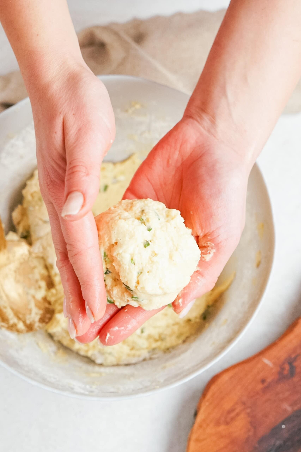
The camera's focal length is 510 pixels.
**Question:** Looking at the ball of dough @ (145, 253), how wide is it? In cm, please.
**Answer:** about 7.3 centimeters

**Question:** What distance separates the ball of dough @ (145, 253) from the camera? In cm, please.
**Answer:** about 33.3 centimeters

